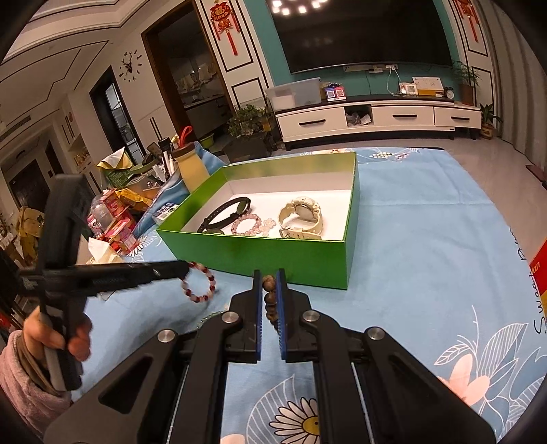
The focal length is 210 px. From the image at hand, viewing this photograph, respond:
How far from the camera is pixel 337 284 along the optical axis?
208 mm

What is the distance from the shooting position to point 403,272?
0.20m

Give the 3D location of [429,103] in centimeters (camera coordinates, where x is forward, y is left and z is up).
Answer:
(117.8, -133.6, 100.0)

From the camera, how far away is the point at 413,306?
16.3 cm

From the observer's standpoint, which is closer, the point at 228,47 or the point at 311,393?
the point at 311,393

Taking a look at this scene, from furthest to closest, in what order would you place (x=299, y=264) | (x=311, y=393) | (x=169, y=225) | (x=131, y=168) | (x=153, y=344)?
(x=131, y=168)
(x=169, y=225)
(x=299, y=264)
(x=311, y=393)
(x=153, y=344)

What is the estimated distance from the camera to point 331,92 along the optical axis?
1.50 m

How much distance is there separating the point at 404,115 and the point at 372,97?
328 millimetres

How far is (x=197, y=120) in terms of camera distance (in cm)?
288.3

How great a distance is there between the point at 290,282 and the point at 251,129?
1.97 meters

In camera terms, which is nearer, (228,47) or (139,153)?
(228,47)

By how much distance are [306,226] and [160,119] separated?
288.9cm

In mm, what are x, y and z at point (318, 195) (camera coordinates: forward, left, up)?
(363, -84, 47)

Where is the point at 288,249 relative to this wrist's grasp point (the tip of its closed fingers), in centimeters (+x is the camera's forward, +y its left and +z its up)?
(6.9, -1.6, 1.0)

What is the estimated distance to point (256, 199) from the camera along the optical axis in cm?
41.6

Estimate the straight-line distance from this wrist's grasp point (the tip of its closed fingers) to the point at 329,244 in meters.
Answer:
0.07

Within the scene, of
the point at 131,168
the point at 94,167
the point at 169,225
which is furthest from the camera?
the point at 94,167

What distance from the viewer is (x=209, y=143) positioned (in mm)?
3153

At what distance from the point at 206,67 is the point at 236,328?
4.47 metres

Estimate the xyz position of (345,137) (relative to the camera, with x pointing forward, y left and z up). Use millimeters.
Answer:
(1687, -663, 753)

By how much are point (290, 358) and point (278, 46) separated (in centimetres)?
222.6

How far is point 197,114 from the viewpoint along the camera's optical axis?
2.89 m

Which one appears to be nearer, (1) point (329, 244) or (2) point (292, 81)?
(1) point (329, 244)

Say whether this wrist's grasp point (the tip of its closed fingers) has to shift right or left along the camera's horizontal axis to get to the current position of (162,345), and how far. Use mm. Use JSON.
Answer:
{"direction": "left", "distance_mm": 37}

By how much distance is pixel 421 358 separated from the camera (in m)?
0.12

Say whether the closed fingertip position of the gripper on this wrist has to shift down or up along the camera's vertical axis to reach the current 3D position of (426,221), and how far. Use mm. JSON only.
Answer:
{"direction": "up", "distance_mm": 37}

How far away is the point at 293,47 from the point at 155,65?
5.767 ft
